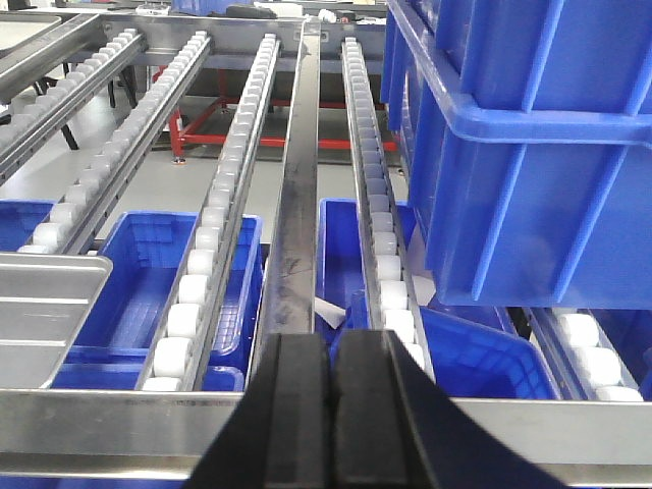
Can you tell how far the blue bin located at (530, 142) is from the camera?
30.7cm.
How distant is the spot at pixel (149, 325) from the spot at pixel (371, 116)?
62.3cm.
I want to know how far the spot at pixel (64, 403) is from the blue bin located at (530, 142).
32.7cm.
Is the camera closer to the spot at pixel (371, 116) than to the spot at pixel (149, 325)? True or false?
True.
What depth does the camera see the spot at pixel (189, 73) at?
87.8cm.
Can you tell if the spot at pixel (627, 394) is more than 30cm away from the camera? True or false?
True.
